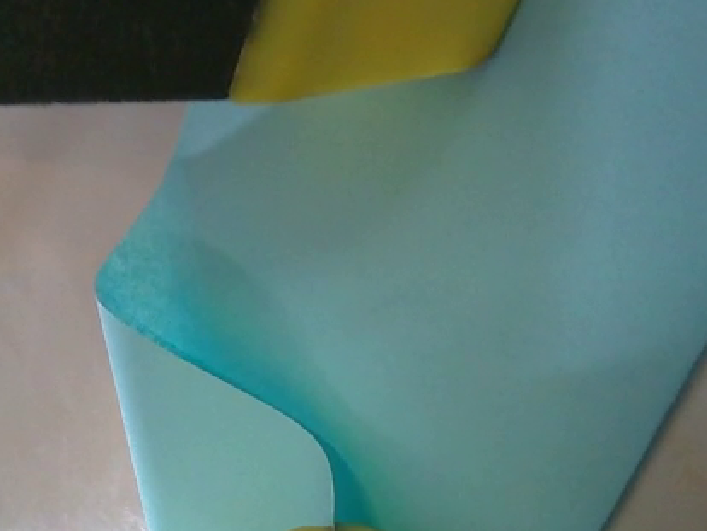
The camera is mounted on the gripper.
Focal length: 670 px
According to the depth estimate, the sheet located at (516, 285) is 82 mm from the camera.
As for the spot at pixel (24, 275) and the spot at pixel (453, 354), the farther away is the spot at pixel (24, 275).
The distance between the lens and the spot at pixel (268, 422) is 110 mm.
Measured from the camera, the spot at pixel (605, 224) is 75 mm away.
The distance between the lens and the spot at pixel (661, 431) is 70 mm.
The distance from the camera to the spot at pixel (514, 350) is 81 mm.
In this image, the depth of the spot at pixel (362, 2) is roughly 63 mm.
